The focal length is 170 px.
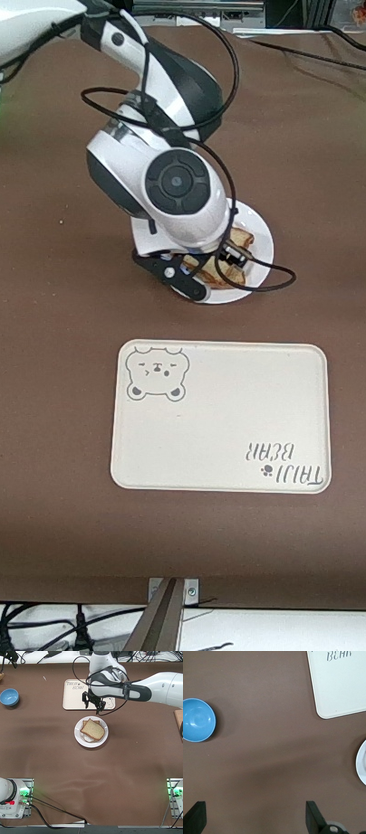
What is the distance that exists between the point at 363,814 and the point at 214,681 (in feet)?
2.334

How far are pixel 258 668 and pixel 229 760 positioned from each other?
32.2cm

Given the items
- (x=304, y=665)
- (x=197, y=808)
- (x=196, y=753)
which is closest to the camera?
(x=197, y=808)

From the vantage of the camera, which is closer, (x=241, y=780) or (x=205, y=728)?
(x=205, y=728)

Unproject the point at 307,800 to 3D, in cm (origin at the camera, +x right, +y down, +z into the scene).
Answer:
(11.9, 21.0, 62.1)

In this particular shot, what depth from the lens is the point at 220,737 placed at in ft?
1.869

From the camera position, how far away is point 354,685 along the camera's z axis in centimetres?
55.5

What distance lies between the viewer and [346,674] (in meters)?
0.548

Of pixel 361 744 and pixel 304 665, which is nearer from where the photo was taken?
pixel 304 665

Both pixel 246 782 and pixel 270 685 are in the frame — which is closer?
pixel 270 685

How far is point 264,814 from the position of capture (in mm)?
626

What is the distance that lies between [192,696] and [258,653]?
0.839 ft

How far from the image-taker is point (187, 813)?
0.124 m

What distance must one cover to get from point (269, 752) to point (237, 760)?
116mm

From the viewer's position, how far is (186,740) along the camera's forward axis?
56.8 cm

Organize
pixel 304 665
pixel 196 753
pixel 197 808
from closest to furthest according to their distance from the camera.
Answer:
pixel 197 808 → pixel 304 665 → pixel 196 753

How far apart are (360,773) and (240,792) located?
427 mm

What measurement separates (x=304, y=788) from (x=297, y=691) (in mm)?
339

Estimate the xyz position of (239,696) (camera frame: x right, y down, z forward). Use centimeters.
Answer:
(-11.7, -15.3, 54.8)

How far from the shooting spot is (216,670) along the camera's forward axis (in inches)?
20.93

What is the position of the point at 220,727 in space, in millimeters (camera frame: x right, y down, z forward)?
(-183, -52, 564)

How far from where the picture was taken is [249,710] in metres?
0.558

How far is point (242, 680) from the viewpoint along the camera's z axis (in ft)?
1.772
